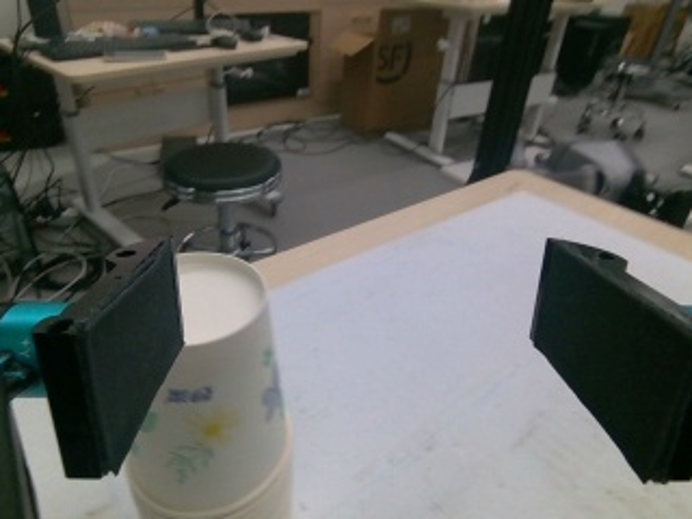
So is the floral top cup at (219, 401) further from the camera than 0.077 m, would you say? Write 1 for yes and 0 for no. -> 1
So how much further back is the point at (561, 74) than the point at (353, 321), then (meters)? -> 3.479 m
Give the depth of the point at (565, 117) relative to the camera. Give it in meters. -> 3.310 m
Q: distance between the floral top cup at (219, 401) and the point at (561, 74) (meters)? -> 4.429 m
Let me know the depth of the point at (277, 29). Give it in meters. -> 2.554 m
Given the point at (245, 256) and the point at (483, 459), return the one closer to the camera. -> the point at (483, 459)
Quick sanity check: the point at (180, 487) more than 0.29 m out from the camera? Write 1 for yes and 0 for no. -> 0
